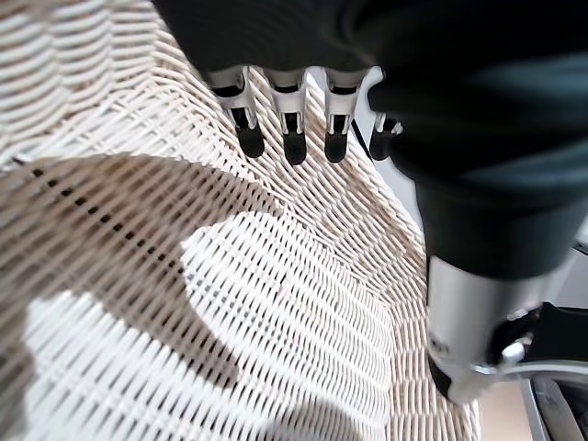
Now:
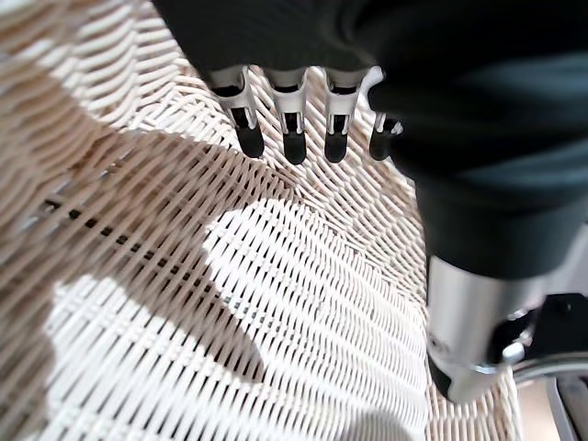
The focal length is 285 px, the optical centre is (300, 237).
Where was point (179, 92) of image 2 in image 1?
[155, 82]
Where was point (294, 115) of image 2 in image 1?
on the gripper
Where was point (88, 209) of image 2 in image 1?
[53, 172]
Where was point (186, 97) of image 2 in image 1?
[161, 87]
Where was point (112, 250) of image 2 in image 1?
[71, 211]
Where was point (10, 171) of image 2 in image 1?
out of view
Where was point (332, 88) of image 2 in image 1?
on the gripper
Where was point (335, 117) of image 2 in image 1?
on the gripper
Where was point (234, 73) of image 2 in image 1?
on the gripper
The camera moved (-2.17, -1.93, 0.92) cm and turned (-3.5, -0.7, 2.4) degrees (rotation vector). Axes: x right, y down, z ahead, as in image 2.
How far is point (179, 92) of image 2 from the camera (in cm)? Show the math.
Same point in image 1: (155, 82)
Lens distortion: small
Without the rotation = (155, 82) rotated by (3.5, 0.7, -2.4) degrees = (147, 66)
Parallax in x = 147 - 179 = -32 px
Pixels from centre = 147 - 300 = -153 px
Depth = (focal length · move right - pixels from centre · move ahead) / parallax = (285 · (-2.17) - (-153) · 0.92) / (-32) = (-618.45 - (-140.76)) / (-32) = -477.69 / (-32) = 14.9 cm
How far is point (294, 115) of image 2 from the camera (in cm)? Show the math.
Same point in image 1: it moves with the camera, so can't triangulate
Depth by eye ≈ 12.1 cm
